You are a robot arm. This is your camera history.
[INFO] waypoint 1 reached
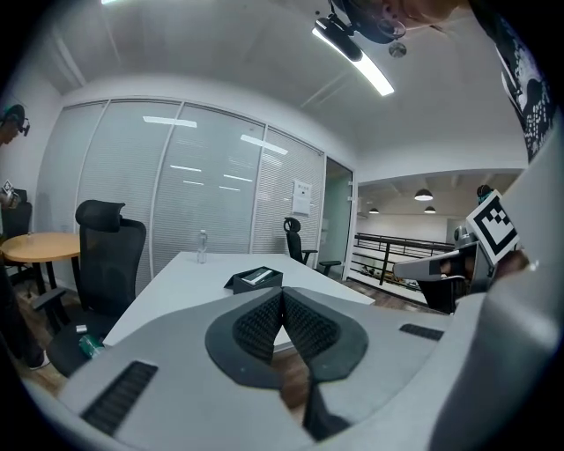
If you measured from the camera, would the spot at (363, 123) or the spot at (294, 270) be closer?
spot at (294, 270)
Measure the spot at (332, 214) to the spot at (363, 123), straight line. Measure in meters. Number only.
2.5
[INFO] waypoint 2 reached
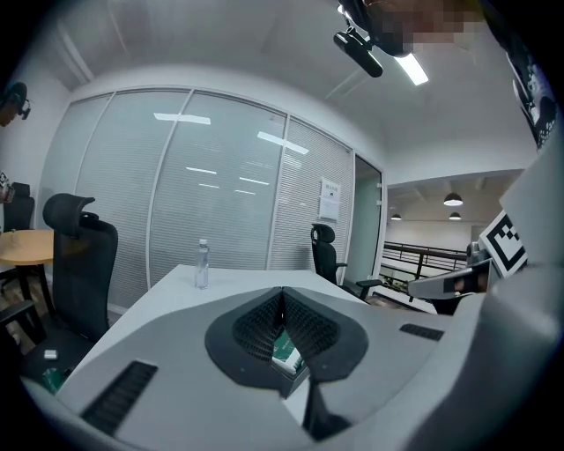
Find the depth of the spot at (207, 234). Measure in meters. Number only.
1.0
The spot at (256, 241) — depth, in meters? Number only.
1.2
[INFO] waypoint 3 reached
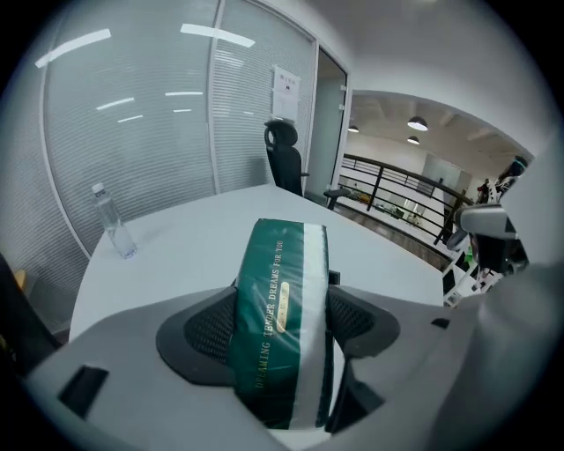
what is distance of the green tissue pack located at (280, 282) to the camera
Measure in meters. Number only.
0.1
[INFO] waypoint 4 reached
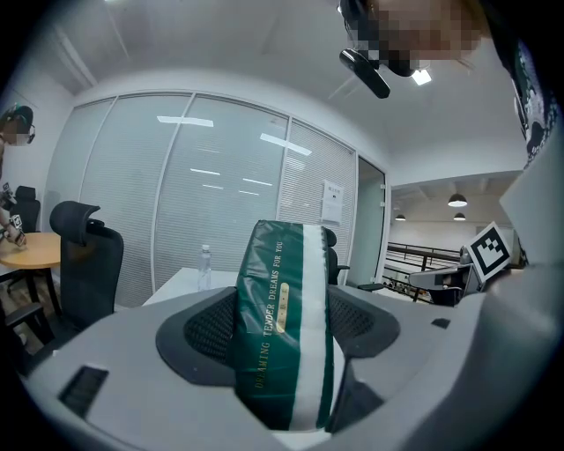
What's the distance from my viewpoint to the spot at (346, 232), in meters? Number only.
1.6
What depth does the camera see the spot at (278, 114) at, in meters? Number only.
1.3
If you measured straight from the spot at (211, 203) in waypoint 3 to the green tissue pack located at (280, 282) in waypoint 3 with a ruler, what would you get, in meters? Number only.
0.6
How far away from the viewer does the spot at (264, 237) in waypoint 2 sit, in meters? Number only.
1.2
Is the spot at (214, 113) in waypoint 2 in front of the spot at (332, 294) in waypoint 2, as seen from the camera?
Nope.
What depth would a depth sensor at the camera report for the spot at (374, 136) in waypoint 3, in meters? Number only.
2.6
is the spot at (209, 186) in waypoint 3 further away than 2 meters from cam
Nope.
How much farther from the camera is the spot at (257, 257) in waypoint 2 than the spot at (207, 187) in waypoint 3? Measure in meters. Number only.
0.3
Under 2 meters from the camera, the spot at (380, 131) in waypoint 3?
Nope.
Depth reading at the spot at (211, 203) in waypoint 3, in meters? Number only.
0.6
